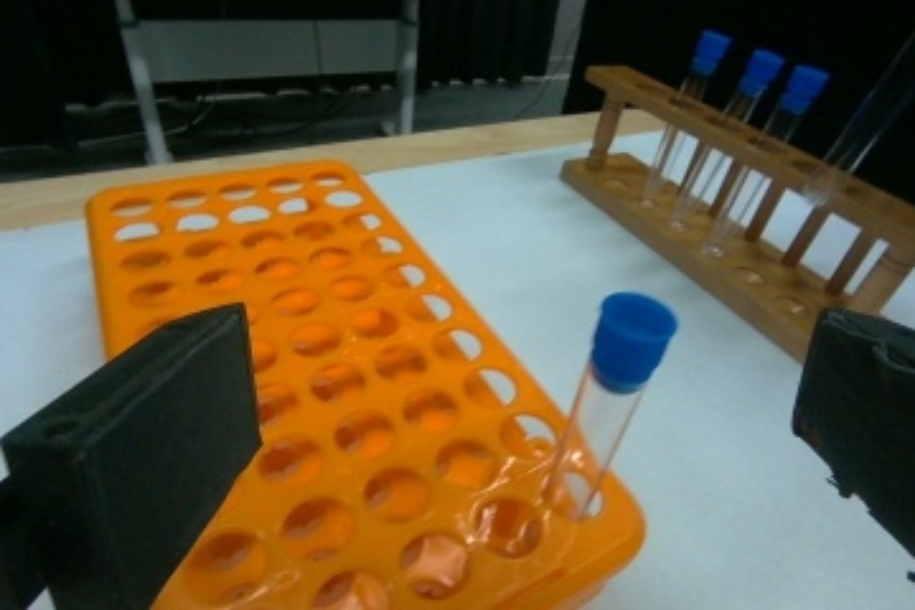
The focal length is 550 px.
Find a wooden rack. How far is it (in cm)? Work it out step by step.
Position in the image: (758, 278)
Edges: (716, 296), (789, 145)
Apparent size = sqrt((789 - 716)^2 + (296 - 145)^2) = 168 px
Real size: about 9.2 cm
Depth = focal length * real size / apparent size = 550 * 9.2 / 168 = 30.1 cm
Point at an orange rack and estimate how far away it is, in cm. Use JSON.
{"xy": [385, 514], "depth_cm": 15.0}
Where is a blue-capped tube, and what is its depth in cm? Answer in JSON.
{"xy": [636, 329], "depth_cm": 11.6}
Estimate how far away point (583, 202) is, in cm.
40.7
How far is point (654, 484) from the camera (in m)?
0.225
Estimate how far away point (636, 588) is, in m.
0.190
